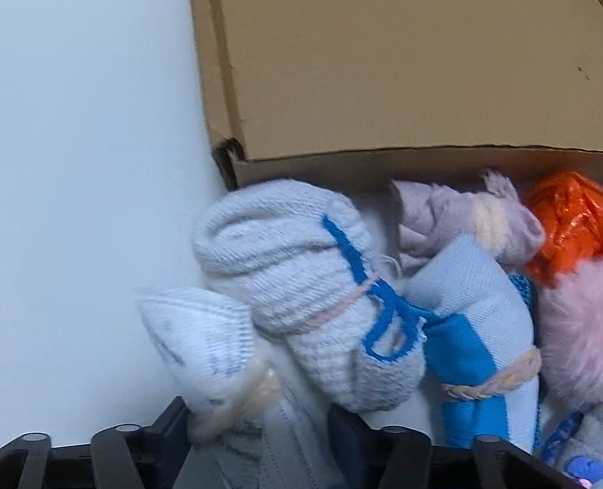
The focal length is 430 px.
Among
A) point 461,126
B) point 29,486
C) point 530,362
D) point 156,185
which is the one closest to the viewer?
point 29,486

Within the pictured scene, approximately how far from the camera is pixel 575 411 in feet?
0.587

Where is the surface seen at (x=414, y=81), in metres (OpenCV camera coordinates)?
(0.049, -0.073, 0.182)

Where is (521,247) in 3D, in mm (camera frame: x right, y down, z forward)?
(95, -2, 177)

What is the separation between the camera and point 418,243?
18.5cm

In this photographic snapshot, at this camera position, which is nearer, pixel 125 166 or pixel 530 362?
pixel 530 362

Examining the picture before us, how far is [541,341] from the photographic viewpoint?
7.14 inches

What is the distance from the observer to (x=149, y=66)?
0.226m

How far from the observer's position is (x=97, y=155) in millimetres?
211

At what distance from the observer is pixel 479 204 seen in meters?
0.181

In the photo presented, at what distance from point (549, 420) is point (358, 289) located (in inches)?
5.22

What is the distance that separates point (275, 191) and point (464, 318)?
8.3 cm

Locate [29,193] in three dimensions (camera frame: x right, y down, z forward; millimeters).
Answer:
(-142, -33, 204)

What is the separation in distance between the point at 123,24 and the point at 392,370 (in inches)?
9.63

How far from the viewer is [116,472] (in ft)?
0.254

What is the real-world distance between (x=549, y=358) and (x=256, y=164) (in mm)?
153

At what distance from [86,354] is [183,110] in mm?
131

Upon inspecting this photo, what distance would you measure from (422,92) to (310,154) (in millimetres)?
60

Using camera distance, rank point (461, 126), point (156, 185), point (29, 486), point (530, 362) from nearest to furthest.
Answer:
point (29, 486)
point (530, 362)
point (461, 126)
point (156, 185)

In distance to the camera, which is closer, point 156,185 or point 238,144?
point 238,144

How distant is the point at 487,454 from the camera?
3.36 inches

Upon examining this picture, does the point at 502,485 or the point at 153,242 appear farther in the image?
the point at 153,242

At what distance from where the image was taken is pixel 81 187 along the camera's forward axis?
0.206 m
